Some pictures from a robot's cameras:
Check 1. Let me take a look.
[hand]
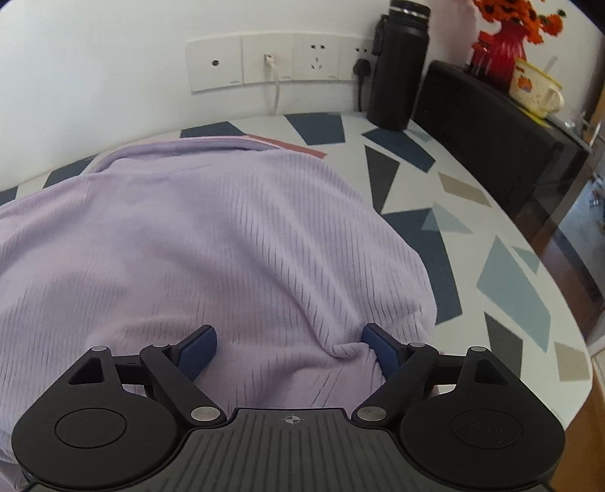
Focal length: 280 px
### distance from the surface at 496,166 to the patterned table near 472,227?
approximately 15.7 centimetres

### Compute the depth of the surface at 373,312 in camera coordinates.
approximately 13.4 centimetres

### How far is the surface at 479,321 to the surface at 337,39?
approximately 49.8 centimetres

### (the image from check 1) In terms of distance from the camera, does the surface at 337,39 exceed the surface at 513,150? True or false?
true

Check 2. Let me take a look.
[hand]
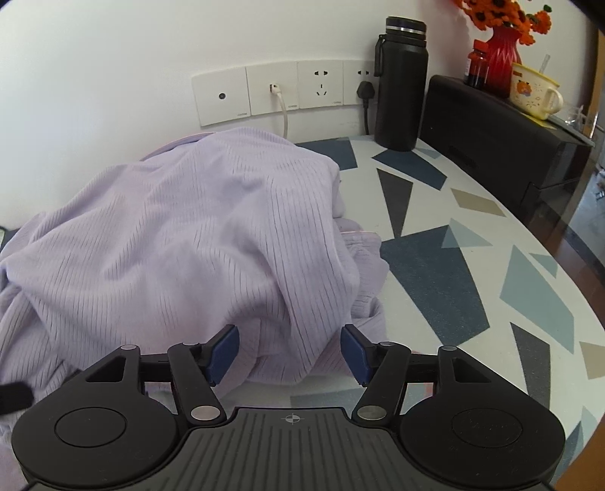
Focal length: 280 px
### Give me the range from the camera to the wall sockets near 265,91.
approximately 42.2 centimetres

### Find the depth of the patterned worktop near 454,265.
approximately 28.9 centimetres

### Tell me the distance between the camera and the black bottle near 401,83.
approximately 39.0 centimetres

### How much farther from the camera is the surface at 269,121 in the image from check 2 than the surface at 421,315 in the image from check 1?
33.3 centimetres

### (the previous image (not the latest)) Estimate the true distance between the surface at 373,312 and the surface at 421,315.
approximately 2.6 centimetres

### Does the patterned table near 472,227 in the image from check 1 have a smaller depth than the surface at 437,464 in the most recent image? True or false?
false

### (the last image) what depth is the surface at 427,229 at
approximately 33.1 centimetres

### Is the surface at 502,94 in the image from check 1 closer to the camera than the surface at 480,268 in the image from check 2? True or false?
false

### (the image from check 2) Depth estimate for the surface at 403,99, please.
approximately 41.0 centimetres

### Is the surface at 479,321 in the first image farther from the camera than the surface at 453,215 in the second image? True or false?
false

